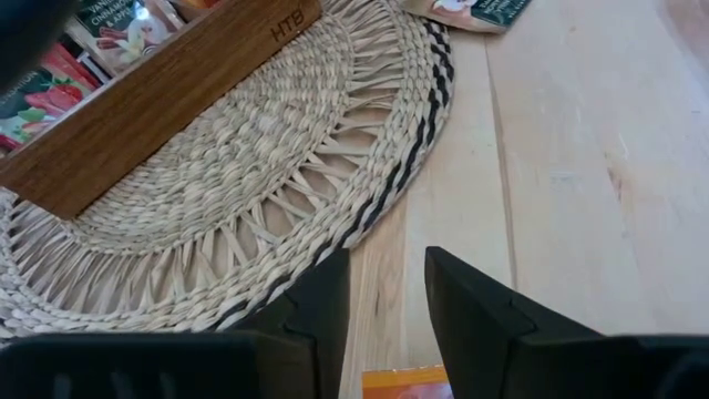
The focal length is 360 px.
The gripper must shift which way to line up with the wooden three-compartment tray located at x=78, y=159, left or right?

left

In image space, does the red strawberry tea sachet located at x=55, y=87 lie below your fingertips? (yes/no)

no

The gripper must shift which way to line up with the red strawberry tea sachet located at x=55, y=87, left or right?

left

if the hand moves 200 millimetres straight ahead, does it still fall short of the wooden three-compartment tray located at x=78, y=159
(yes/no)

no

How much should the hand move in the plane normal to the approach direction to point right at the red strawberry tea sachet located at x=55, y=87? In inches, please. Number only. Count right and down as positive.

-8.3, -1.9

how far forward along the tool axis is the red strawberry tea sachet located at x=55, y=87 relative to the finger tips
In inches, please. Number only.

6.0

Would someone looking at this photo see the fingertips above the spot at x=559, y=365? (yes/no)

yes

